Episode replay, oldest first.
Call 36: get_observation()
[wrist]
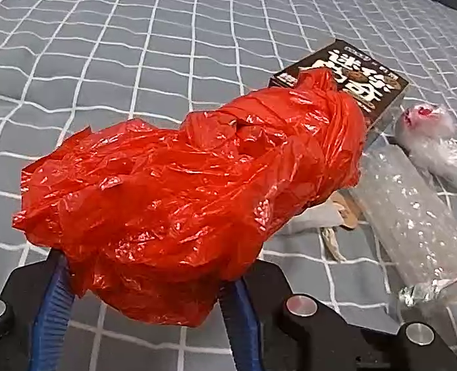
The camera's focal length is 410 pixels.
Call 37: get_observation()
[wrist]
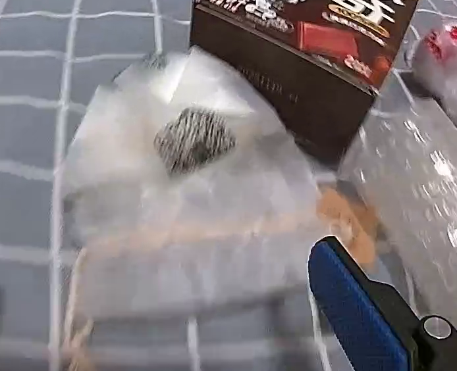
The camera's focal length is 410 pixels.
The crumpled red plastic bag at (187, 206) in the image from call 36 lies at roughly 9 centimetres from the camera.
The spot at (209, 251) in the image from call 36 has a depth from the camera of 9 centimetres.
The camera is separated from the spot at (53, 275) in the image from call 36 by 8 centimetres.
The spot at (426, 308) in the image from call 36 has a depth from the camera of 26 centimetres.
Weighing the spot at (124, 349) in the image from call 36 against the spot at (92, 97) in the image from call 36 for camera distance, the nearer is the spot at (124, 349) in the image from call 36.
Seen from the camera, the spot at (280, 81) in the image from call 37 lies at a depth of 17 centimetres.
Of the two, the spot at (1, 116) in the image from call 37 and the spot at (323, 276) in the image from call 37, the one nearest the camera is the spot at (323, 276) in the image from call 37.
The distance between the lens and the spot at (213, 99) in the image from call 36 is 36 centimetres.
